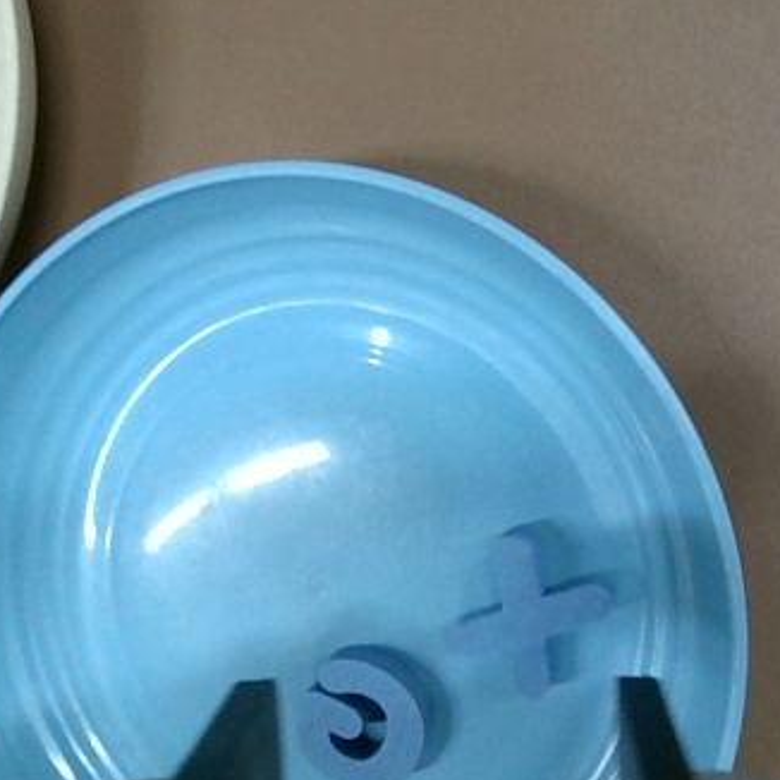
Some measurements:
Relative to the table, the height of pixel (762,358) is 0.0 centimeters.
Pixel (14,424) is 1.6 centimeters above the table.
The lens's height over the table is 21.0 centimeters.
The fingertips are 5.8 centimeters off the table.
